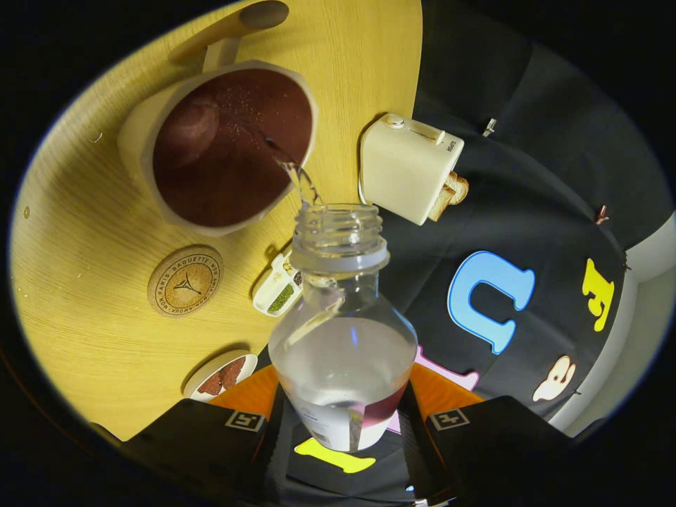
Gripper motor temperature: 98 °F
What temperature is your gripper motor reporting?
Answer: My gripper motor is reporting 98 °F.
How far from the camera would you say the cream toy toaster located at (x=410, y=169) is? Answer in centimeters. A rough figure will do. Spell it out.
Answer: thirty-two centimetres
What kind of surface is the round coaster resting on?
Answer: A light wooden tabletop
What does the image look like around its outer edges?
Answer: Dark, with a rounded fisheye border
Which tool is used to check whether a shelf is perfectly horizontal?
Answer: A spirit level
Which one's further back, the small white container located at (x=278, y=287) or pixel (x=186, y=286)?
Answer: the small white container located at (x=278, y=287)
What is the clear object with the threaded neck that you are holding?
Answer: It is a clear plastic bottle with liquid in it.
Where along the depth axis is the round cork coaster located at (x=185, y=281), counting from the camera? Answer in centimeters. A rough figure will do. Spell it out.
Answer: nineteen centimetres
